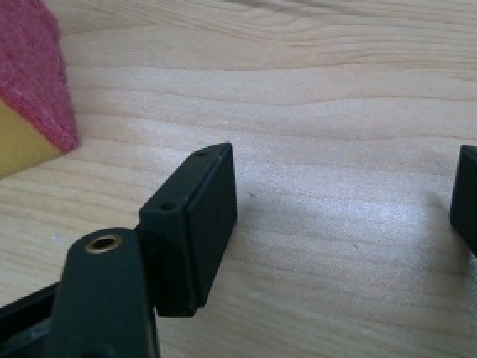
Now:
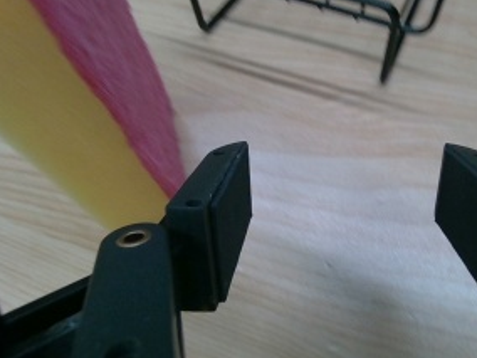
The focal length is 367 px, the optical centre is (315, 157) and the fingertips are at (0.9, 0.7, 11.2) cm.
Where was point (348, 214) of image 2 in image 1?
[277, 133]
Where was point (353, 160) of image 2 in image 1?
[284, 72]
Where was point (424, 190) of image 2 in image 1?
[371, 100]
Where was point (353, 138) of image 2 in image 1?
[284, 47]
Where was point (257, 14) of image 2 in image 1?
out of view
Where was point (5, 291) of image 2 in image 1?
out of view
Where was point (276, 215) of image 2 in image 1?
[186, 142]
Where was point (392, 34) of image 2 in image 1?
out of view
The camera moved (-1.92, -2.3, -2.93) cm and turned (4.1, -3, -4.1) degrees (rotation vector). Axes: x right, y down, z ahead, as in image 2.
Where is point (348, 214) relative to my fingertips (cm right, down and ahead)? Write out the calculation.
Same point in image 1: (277, 133)
Lens distortion: small
Corrected for the turn = (277, 133) rotated by (-4.1, 3, 4.1) degrees = (297, 157)
Disparity in y = 157 - 214 = -57 px
Pixels from centre = 157 - 157 = 0 px
Depth = (focal length · move down - pixels from centre · move ahead) / disparity = (367 · (-2.3) - 0 · (-2.93)) / (-57) = (-844.1 - 0) / (-57) = -844.1 / (-57) = 14.8 cm
Right of the camera = (x - centre x) · depth / focal length = (348 - 315) · 14.8 / 367 = 1.3 cm
Down from the camera = (y - centre y) · depth / focal length = (214 - 157) · 14.8 / 367 = 2.3 cm
From the fingertips = (right, down, depth) - fingertips = (1.3, 2.3, 14.8) - (0.9, 0.7, 11.2) = (0.4, 1.6, 3.6) cm
Between the fingers? no
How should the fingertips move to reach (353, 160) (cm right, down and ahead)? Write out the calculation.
Same point in image 1: (284, 72)
Lens distortion: small
Corrected for the turn = (284, 72) rotated by (-4.1, 3, 4.1) degrees = (309, 98)
Disparity in y = 98 - 160 = -62 px
Pixels from centre = 98 - 157 = -59 px
Depth = (focal length · move down - pixels from centre · move ahead) / disparity = (367 · (-2.3) - (-59) · (-2.93)) / (-62) = (-844.1 - 172.87) / (-62) = -1016.97 / (-62) = 16.4 cm
Right of the camera = (x - centre x) · depth / focal length = (353 - 315) · 16.4 / 367 = 1.7 cm
Down from the camera = (y - centre y) · depth / focal length = (160 - 157) · 16.4 / 367 = 0.1 cm
From the fingertips = (right, down, depth) - fingertips = (1.7, 0.1, 16.4) - (0.9, 0.7, 11.2) = (0.8, -0.6, 5.2) cm
Between the fingers? no
